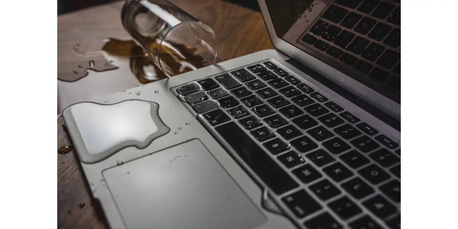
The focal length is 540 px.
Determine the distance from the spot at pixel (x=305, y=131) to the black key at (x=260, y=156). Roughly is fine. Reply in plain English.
0.05 meters
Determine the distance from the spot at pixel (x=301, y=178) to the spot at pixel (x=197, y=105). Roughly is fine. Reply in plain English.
0.13 meters
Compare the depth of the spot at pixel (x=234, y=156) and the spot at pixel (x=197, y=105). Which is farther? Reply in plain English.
That's the spot at pixel (x=197, y=105).
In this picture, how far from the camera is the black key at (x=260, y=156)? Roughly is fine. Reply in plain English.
About 0.41 meters from the camera.
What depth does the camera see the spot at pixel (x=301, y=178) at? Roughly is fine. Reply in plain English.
0.39 meters from the camera.
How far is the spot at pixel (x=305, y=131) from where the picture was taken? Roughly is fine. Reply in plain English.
Approximately 0.44 meters.
